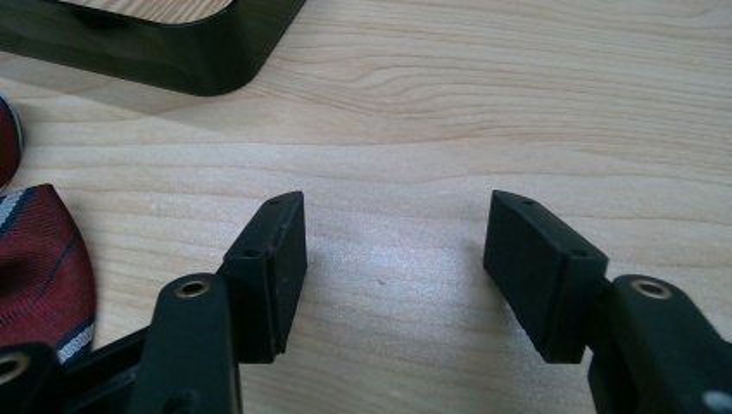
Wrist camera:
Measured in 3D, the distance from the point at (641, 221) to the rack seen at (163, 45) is 16.3 centimeters.
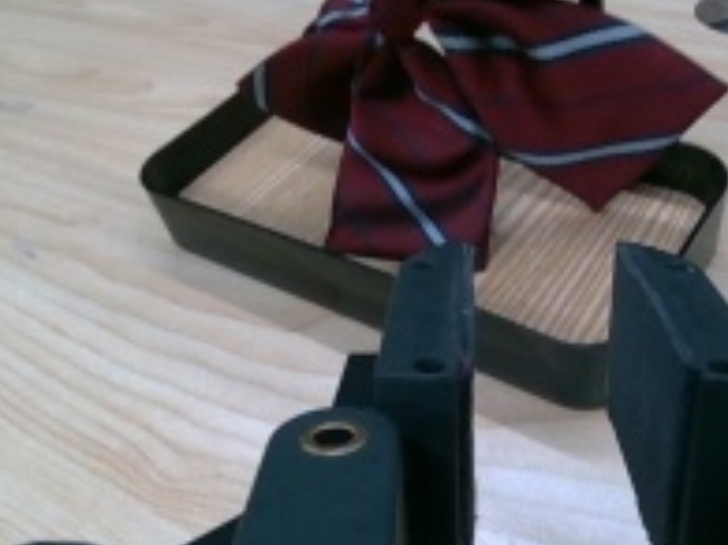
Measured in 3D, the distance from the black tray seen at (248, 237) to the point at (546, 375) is 11.4 centimeters.
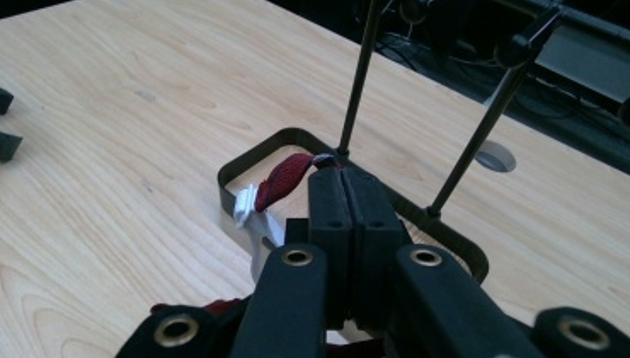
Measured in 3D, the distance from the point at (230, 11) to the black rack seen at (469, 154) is 43.5 centimeters.
